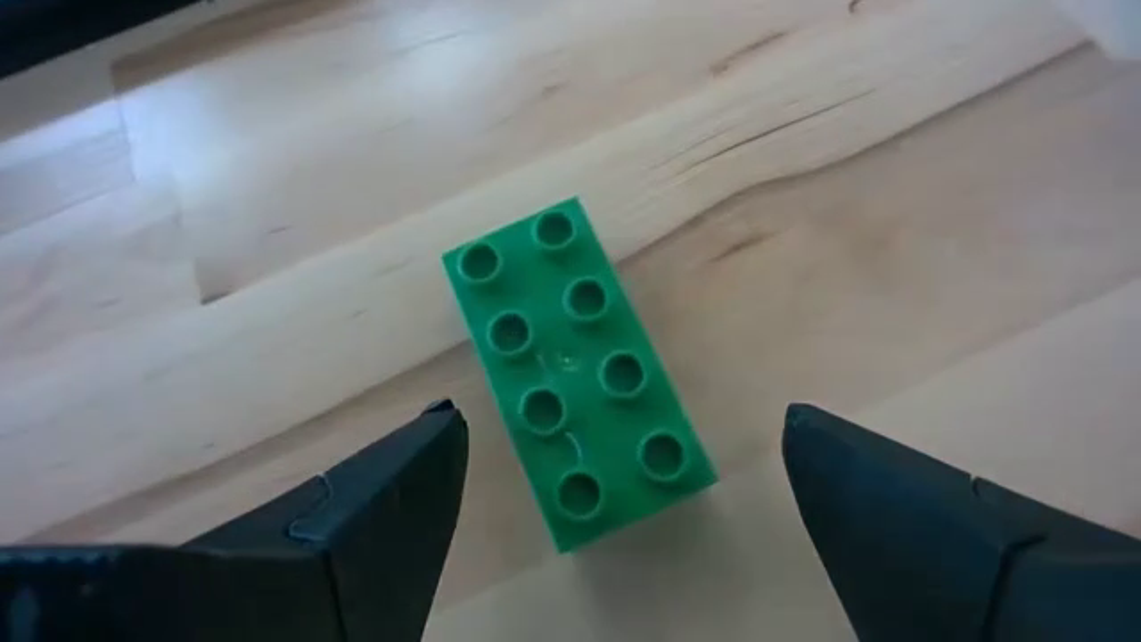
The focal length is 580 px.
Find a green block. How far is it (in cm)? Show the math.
Pixel: (608, 446)
Opposite edges: (508, 225), (639, 517)
Size in the image = √((639 − 508)² + (517 − 225)²) = 320 px
Actual size ≈ 6.2 cm
Depth = focal length × actual size / size in the image = 580 × 6.2 / 320 = 11.2 cm
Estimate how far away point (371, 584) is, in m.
0.068
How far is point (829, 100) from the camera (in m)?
0.143
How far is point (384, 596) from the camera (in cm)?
7.1
